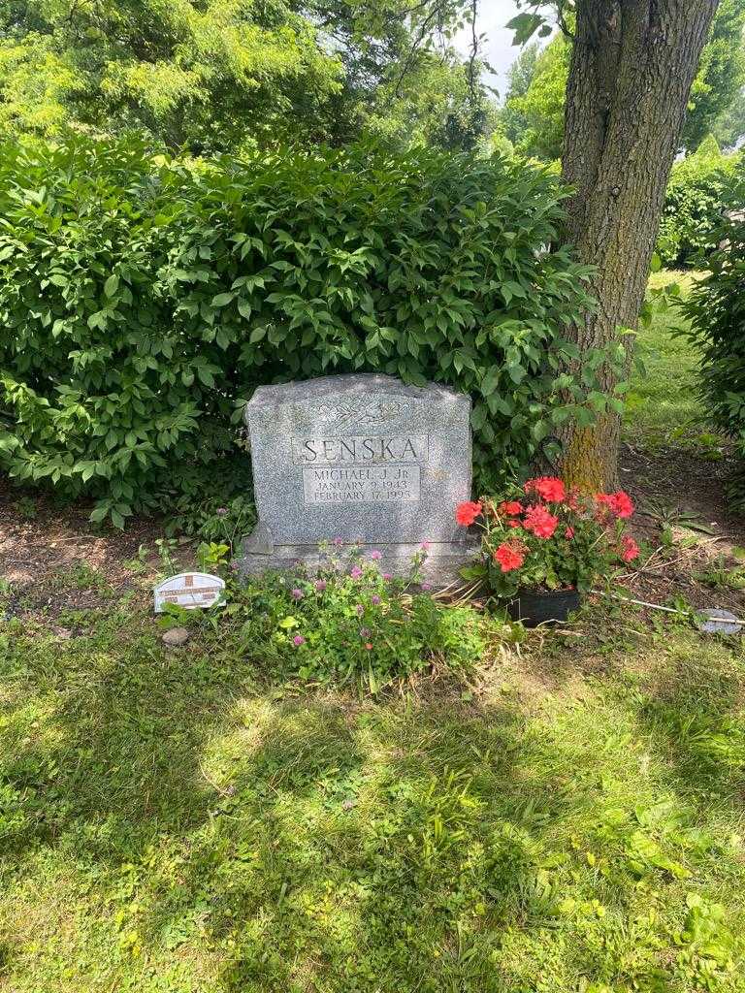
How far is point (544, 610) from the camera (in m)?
2.97
